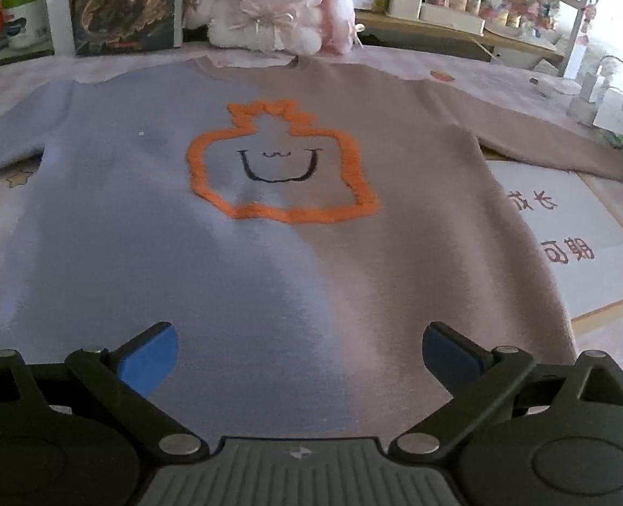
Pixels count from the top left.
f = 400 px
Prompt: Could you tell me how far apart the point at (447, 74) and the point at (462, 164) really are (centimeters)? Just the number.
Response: 28.0

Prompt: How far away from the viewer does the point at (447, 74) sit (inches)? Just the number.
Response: 21.6

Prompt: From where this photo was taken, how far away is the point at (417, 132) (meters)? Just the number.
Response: 0.383

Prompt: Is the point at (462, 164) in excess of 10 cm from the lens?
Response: Yes.

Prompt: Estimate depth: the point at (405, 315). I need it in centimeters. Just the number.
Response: 23.0

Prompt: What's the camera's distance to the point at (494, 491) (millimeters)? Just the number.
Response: 45

